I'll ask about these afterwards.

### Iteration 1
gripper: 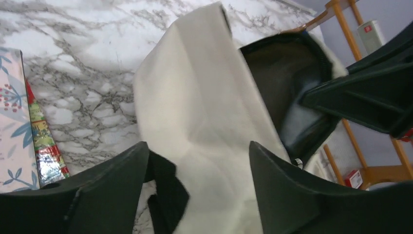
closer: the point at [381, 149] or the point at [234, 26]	point at [234, 26]
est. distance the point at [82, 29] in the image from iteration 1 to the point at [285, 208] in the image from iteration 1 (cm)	35.1
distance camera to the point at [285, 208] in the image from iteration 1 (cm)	7.4

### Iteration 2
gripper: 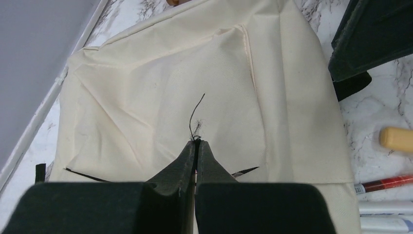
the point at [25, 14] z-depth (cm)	34.7
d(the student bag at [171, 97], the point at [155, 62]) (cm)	7.8
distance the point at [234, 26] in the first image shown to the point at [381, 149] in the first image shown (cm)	56.0

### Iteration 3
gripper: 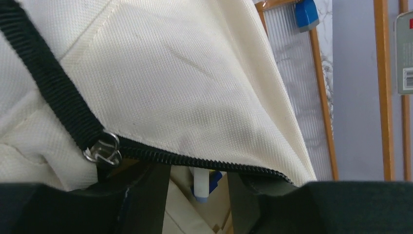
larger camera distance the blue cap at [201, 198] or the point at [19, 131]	blue cap at [201, 198]
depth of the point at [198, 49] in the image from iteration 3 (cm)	10.1
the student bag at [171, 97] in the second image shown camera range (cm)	20.1
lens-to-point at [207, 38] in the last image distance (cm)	10.8
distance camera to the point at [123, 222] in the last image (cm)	6.5
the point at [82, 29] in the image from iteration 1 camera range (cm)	30.3
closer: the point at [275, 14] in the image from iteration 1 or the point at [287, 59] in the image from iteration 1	point at [287, 59] in the image from iteration 1
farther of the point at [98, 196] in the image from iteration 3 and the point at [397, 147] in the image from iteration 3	point at [397, 147] in the image from iteration 3
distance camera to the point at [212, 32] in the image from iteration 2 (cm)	23.6
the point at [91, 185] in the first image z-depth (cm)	7.4
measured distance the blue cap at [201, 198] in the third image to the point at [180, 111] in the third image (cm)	11.7
